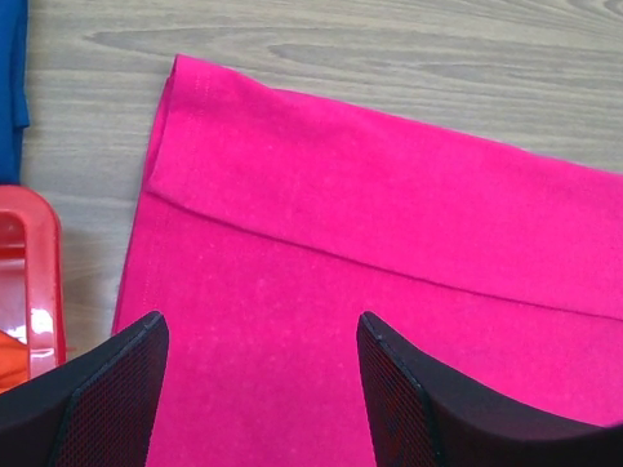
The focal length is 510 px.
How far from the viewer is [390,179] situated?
0.35 meters

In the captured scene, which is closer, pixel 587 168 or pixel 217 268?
pixel 217 268

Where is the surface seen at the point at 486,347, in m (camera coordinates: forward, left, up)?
(0.344, -0.118, -0.077)

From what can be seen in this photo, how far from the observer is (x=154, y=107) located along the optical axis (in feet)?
1.07

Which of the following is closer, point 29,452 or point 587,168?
point 29,452

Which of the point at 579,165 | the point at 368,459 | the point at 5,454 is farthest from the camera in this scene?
the point at 579,165

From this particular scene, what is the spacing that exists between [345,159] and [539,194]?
0.15 meters

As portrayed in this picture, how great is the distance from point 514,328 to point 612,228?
116 millimetres

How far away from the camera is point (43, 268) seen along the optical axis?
216 mm

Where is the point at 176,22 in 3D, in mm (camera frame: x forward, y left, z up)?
(345, 93, 143)

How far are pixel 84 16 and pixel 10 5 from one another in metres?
0.05

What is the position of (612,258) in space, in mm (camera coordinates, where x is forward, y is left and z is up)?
(384, -222, -19)

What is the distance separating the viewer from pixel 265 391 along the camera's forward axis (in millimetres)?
301

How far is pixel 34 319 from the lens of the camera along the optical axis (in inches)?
8.26

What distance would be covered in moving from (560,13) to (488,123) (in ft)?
0.42

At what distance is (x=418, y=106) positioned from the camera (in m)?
0.38

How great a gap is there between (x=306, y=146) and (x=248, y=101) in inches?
1.88

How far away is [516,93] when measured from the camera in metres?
0.40

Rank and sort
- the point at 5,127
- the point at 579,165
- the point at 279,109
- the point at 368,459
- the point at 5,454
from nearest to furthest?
the point at 5,454 → the point at 5,127 → the point at 368,459 → the point at 279,109 → the point at 579,165

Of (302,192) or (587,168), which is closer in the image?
(302,192)

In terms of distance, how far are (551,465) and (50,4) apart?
380 millimetres

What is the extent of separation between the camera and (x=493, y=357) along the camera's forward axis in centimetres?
34.4

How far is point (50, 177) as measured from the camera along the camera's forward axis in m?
0.30
